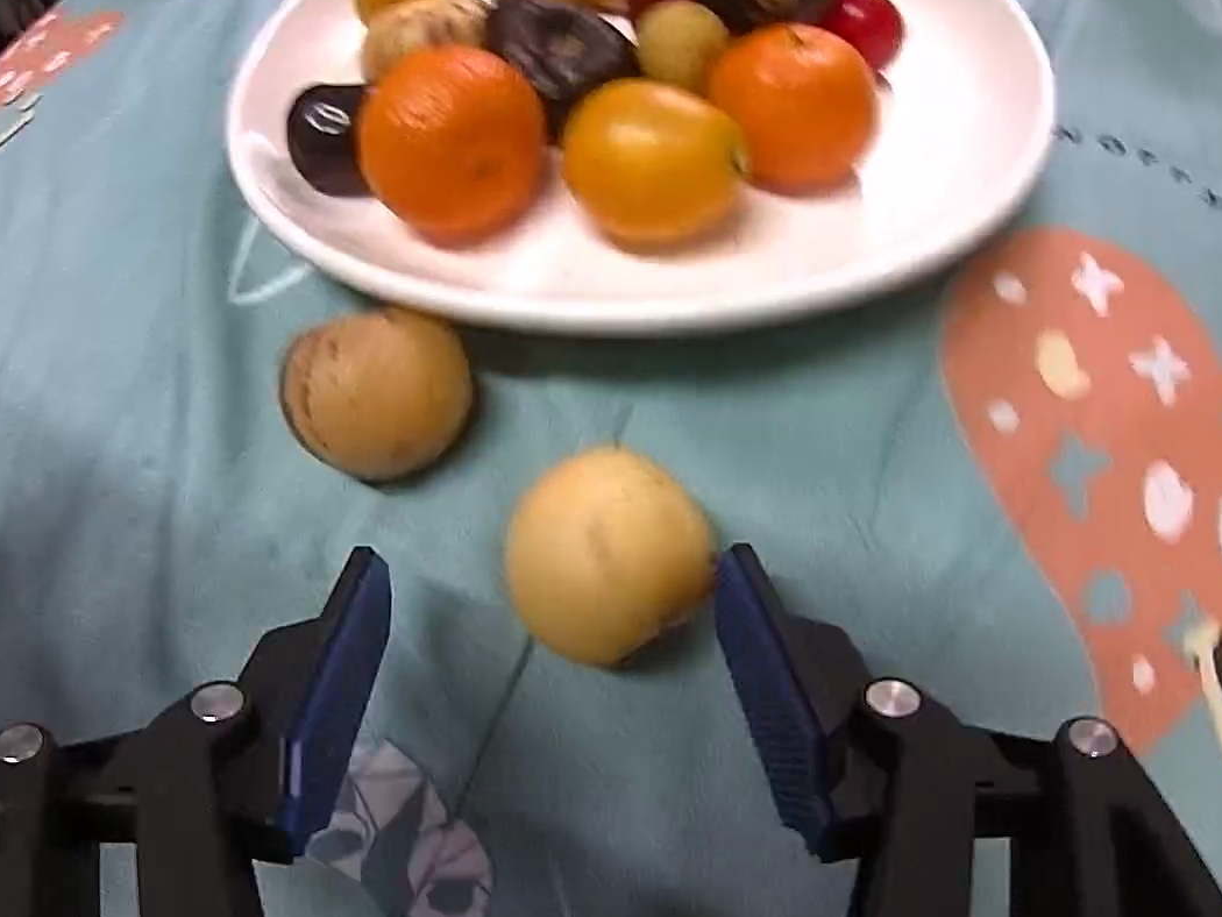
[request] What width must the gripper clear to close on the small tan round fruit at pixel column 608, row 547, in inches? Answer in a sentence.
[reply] The breadth of the small tan round fruit at pixel column 608, row 547 is about 1.4 inches.
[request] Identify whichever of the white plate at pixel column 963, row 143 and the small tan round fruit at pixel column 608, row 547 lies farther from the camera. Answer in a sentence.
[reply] Ranking the white plate at pixel column 963, row 143 and the small tan round fruit at pixel column 608, row 547 by depth, the farther comes out as the white plate.
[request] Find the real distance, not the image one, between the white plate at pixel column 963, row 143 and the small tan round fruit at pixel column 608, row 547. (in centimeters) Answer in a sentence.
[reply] The white plate at pixel column 963, row 143 and the small tan round fruit at pixel column 608, row 547 are 14.9 centimeters apart.
